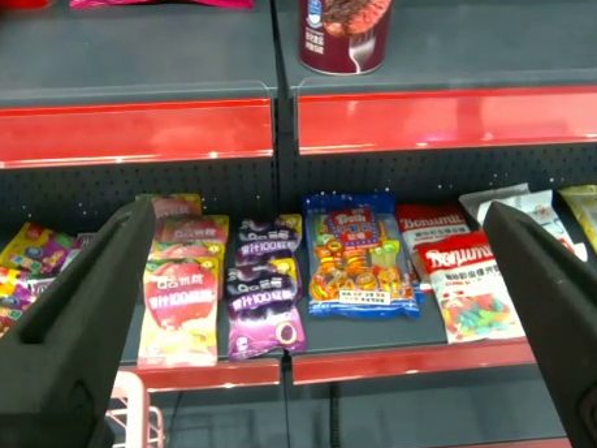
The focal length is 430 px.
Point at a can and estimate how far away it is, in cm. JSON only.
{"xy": [345, 17], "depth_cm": 30.0}
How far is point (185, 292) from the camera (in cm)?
65.4
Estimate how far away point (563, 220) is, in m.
0.802
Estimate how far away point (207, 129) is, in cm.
33.0
